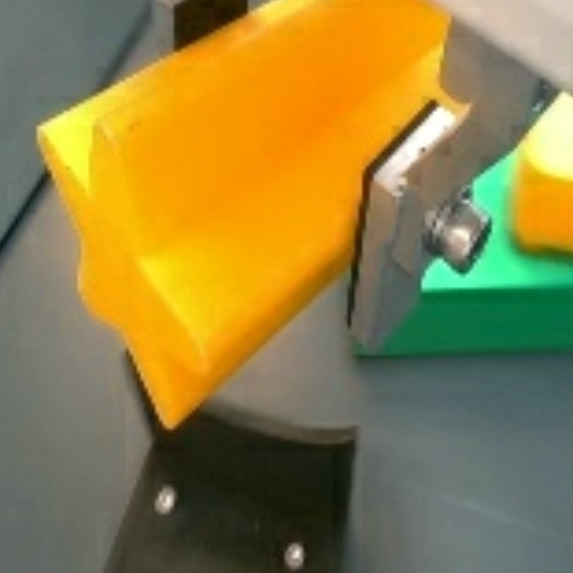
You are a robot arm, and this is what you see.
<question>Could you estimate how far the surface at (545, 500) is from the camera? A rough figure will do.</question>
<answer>about 0.32 m</answer>
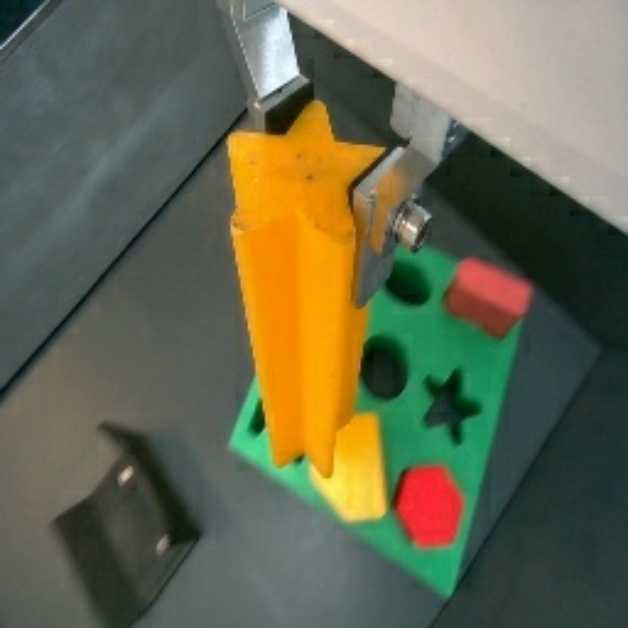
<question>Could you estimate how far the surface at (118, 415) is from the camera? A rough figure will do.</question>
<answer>about 0.47 m</answer>
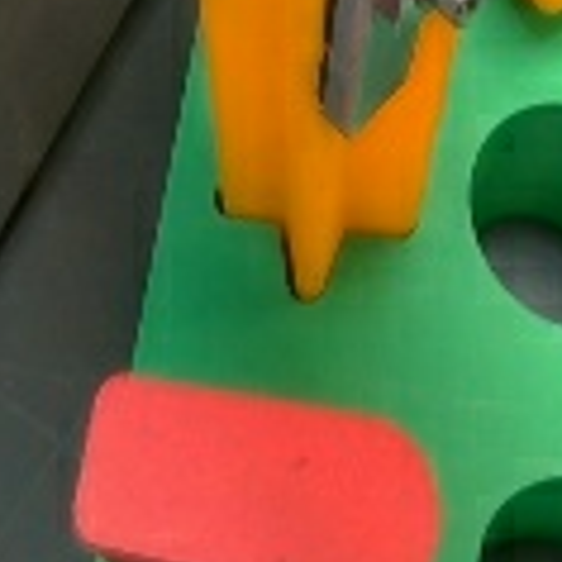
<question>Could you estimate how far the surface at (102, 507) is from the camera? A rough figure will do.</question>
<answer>about 0.13 m</answer>
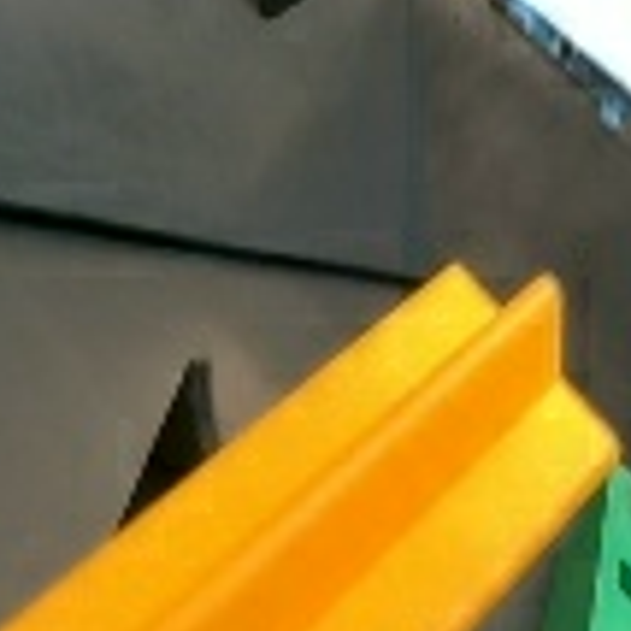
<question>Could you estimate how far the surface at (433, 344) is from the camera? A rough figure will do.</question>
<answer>about 0.20 m</answer>
